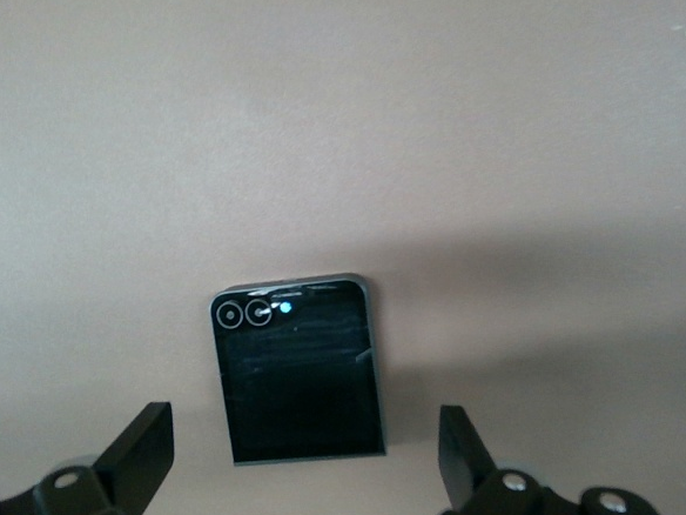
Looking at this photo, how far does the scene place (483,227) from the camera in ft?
0.67

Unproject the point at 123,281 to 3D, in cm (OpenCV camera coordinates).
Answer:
(-10.8, 1.2, 22.3)

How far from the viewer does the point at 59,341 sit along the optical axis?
23.1 cm

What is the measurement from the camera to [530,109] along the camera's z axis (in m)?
0.20

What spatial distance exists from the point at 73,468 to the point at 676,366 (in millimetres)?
233

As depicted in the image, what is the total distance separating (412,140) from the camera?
0.663ft

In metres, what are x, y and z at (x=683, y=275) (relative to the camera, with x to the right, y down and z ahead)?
(0.148, 0.008, 0.197)

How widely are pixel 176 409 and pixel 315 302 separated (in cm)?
9.4

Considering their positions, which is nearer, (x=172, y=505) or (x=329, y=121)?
(x=329, y=121)

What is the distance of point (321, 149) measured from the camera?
0.677 feet

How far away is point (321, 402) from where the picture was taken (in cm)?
21.2

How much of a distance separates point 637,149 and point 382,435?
16.9cm

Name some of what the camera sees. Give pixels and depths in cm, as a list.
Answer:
- small squarish black folded phone (300, 368): 21.1 cm

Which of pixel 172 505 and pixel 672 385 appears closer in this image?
pixel 672 385

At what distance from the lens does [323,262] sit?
212mm

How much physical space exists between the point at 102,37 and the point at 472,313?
216mm

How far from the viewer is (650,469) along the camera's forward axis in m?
0.21

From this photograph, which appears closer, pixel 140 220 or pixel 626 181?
pixel 626 181
